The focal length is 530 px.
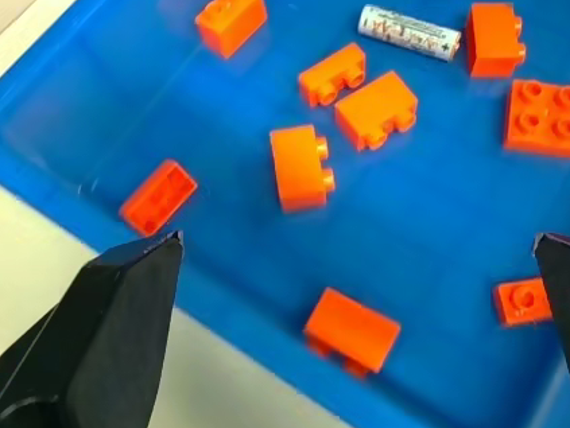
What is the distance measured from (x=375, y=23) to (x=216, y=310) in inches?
6.06

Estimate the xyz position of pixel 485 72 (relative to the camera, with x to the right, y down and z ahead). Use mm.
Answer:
(88, -62, 229)

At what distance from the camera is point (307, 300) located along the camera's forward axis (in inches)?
8.04

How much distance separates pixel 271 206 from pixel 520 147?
4.18 inches

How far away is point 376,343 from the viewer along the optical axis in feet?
0.600

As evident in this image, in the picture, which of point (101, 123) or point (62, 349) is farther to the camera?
point (101, 123)

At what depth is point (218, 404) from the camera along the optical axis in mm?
195

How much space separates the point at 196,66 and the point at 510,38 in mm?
140

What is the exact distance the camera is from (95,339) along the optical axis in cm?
6.6

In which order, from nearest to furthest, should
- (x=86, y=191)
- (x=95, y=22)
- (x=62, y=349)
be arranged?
1. (x=62, y=349)
2. (x=95, y=22)
3. (x=86, y=191)

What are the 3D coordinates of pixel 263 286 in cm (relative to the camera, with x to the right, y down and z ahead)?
(-0.8, 2.8, 20.8)

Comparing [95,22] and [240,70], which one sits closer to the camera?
[95,22]

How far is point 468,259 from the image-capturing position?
20.4 cm

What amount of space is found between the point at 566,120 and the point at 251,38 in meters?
0.144

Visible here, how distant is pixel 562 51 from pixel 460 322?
0.134 metres

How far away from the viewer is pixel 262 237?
21.5 cm

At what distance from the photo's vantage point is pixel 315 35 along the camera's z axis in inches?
9.88

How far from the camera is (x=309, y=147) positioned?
214mm

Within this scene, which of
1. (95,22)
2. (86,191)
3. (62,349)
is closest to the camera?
(62,349)

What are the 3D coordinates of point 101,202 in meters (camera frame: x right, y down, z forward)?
(-0.077, -0.005, 0.228)

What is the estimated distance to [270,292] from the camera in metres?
0.207

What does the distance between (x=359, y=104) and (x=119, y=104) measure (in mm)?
101

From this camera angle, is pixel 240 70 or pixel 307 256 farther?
pixel 240 70
